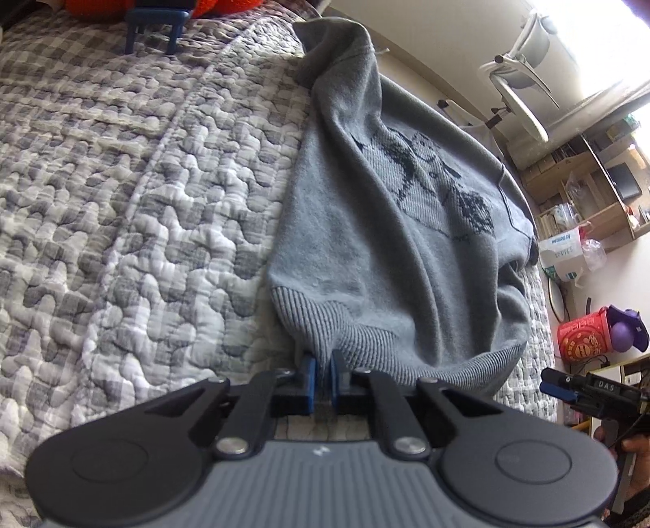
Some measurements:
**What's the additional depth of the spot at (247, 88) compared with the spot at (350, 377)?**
approx. 13.8 centimetres

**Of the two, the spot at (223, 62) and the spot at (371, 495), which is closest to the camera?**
the spot at (371, 495)

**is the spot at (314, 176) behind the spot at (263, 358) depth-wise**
yep

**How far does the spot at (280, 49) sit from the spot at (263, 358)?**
approx. 38.3 centimetres

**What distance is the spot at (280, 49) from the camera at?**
approx. 31.1 centimetres

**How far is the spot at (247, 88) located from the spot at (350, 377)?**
approx. 27.8 centimetres

